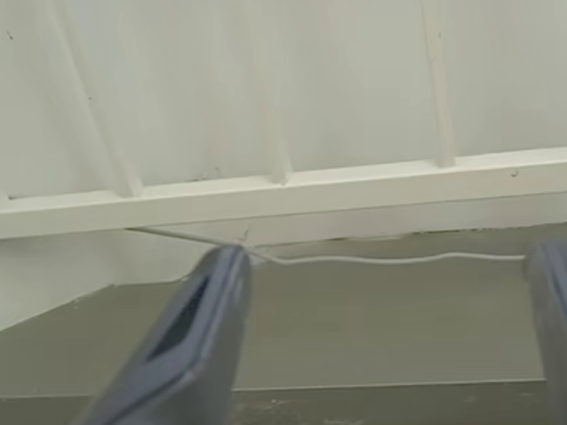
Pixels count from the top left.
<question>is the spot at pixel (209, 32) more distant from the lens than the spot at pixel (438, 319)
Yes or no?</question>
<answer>yes</answer>
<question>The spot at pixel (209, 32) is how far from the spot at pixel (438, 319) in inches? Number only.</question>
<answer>20.4</answer>
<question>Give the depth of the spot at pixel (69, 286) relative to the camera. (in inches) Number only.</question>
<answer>42.0</answer>
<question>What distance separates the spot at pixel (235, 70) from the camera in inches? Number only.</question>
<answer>40.3</answer>
